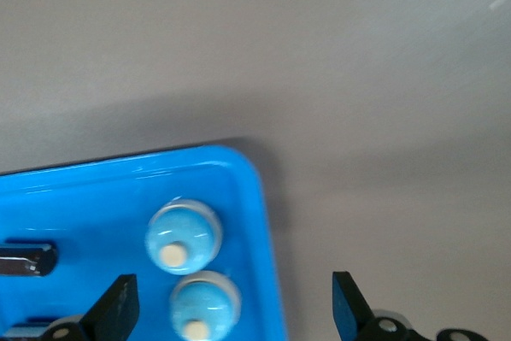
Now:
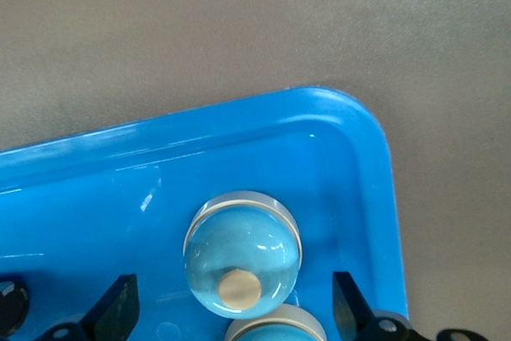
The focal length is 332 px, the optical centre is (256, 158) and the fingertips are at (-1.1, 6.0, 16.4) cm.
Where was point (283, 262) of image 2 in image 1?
[202, 242]
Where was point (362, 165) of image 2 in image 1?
[244, 190]
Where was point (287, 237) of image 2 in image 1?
[207, 227]
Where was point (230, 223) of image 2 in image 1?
[173, 218]
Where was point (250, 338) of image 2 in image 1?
[186, 289]
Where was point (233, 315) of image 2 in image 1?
[172, 271]
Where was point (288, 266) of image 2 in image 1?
[205, 244]
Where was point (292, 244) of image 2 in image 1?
[210, 232]
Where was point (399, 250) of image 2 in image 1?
[268, 240]
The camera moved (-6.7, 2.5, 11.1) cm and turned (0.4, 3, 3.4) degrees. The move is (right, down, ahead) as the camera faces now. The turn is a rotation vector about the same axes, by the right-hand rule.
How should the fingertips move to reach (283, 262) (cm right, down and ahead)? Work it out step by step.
Match in image 1: (202, 242)
Lens distortion: small
Corrected for the turn = (202, 242) rotated by (-0.4, -3, -3.4) degrees = (189, 249)
Shift in x = 189 − 283 = -94 px
Pixels from centre = 189 − 256 = -67 px
Depth = (focal length × move right − pixels from centre × move ahead) ÷ shift = (332 × (-6.7) − (-67) × 11.1) ÷ (-94) = (-2224.4 − (-743.7)) ÷ (-94) = -1480.7 ÷ (-94) = 15.8 cm
Right of the camera = (x − centre x) × depth ÷ focal length = (283 − 256) × 15.8 ÷ 332 = 1.3 cm
Down from the camera = (y − centre y) × depth ÷ focal length = (262 − 158) × 15.8 ÷ 332 = 4.9 cm
Offset = (right, down, depth) − fingertips = (1.3, 4.9, 15.8) − (-1.1, 6.0, 16.4) = (2.4, -1.1, -0.6) cm
Between the fingers? maybe
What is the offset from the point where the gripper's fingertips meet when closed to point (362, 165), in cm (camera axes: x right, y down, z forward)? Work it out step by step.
Match in image 1: (244, 190)
Lens distortion: small
Corrected for the turn = (244, 190) rotated by (-0.4, -3, -3.4) degrees = (229, 194)
Shift in x = 229 − 362 = -133 px
Pixels from centre = 229 − 256 = -27 px
Depth = (focal length × move right − pixels from centre × move ahead) ÷ shift = (332 × (-6.7) − (-27) × 11.1) ÷ (-133) = (-2224.4 − (-299.7)) ÷ (-133) = -1924.7 ÷ (-133) = 14.5 cm
Right of the camera = (x − centre x) × depth ÷ focal length = (362 − 256) × 14.5 ÷ 332 = 4.6 cm
Down from the camera = (y − centre y) × depth ÷ focal length = (165 − 158) × 14.5 ÷ 332 = 0.3 cm
Offset = (right, down, depth) − fingertips = (4.6, 0.3, 14.5) − (-1.1, 6.0, 16.4) = (5.7, -5.7, -1.9) cm
Between the fingers? no
